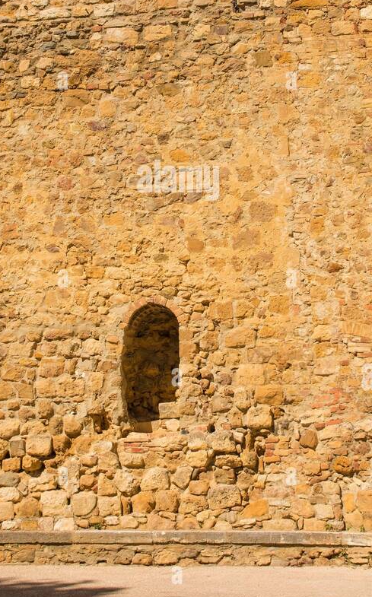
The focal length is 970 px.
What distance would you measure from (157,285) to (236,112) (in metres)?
2.10

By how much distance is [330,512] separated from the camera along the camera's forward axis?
32.4 feet

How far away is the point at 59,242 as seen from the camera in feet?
34.9

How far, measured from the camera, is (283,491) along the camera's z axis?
32.9 ft

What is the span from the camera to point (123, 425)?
1028 centimetres

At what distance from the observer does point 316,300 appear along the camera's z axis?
1025 cm

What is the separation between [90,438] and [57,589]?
2.35 m

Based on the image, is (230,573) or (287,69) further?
(287,69)

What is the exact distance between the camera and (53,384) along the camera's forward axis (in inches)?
412

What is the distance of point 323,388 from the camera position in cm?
1013

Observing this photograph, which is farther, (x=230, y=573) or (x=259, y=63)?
(x=259, y=63)

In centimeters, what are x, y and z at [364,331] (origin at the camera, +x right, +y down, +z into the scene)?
(185, 33, 1012)

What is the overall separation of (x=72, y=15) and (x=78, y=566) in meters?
6.00

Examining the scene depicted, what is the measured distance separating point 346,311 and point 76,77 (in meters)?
4.00

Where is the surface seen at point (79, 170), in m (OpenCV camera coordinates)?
(-1.19, -1.42, 10.74)

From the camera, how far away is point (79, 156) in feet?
35.3

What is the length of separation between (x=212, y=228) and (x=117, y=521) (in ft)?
10.5

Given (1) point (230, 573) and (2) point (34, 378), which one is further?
(2) point (34, 378)

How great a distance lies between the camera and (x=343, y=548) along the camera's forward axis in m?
9.17

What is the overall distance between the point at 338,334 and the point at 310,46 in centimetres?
320

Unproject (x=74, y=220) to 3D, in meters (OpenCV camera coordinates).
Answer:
(-1.22, -0.85, 10.66)
